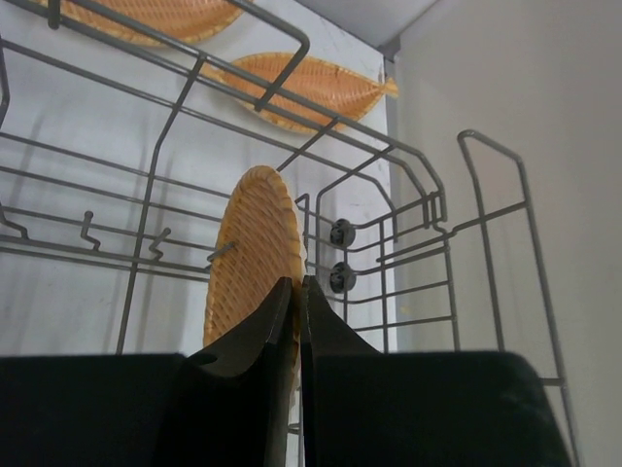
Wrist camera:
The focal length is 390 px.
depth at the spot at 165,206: 35.8 cm
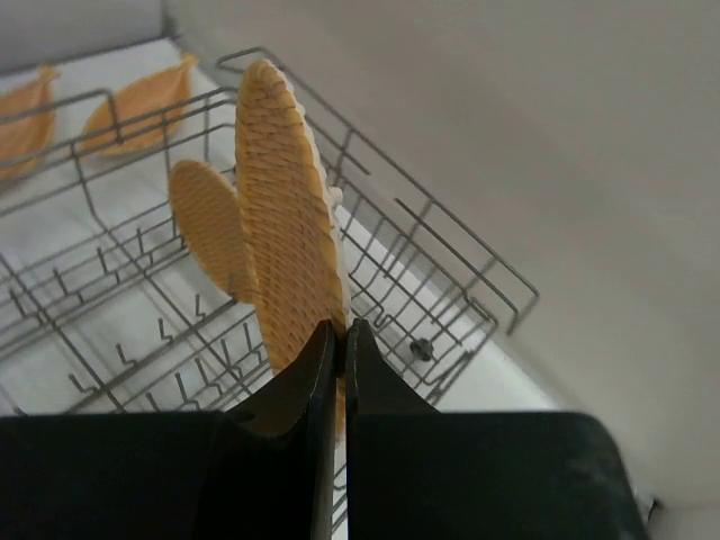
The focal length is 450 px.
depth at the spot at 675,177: 42.8 cm
